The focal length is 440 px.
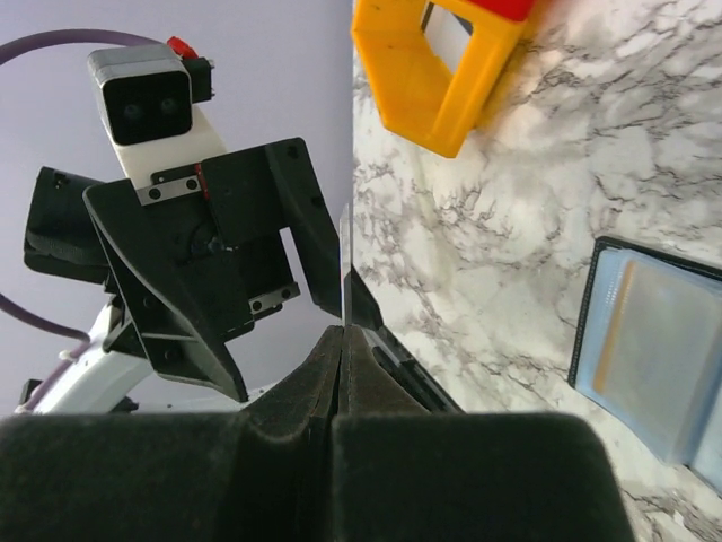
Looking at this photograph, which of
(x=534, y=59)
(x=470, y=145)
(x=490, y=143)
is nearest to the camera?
(x=534, y=59)

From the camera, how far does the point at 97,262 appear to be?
0.966 ft

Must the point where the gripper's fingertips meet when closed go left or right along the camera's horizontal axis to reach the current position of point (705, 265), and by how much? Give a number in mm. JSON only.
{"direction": "right", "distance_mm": 171}

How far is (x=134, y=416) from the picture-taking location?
0.034 metres

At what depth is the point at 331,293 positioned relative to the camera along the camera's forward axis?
0.237 m

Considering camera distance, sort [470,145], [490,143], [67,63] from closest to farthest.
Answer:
[490,143], [470,145], [67,63]

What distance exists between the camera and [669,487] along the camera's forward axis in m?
0.239

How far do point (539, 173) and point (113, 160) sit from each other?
25.52 inches

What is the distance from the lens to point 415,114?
388 millimetres

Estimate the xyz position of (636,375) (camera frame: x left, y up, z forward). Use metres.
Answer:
(-0.150, -0.056, 0.241)

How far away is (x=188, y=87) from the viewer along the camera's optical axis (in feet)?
0.752

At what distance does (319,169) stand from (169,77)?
0.577m

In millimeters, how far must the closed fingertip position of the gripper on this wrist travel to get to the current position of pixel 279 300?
135

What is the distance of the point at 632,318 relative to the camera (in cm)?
24.0

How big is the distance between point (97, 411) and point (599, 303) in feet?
1.429

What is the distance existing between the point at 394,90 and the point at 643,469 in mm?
345

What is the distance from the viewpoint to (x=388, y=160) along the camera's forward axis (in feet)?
1.955

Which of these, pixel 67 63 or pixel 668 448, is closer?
pixel 668 448

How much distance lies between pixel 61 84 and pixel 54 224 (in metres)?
0.519

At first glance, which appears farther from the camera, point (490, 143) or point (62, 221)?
point (490, 143)

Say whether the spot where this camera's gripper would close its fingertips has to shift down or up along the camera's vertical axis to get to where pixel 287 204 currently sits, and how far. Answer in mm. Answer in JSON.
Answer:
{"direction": "up", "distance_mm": 58}

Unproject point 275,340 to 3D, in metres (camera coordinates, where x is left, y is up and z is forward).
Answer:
(0.172, -0.130, 0.865)

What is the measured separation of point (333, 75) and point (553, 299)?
59.0 centimetres

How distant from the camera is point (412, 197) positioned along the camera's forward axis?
53.3 cm

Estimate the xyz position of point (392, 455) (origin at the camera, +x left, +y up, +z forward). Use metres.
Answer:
(-0.002, -0.013, 0.032)

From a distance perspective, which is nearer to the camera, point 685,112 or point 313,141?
point 685,112

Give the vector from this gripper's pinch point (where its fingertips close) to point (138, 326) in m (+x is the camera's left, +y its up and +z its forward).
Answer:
(0.108, -0.007, 0.073)
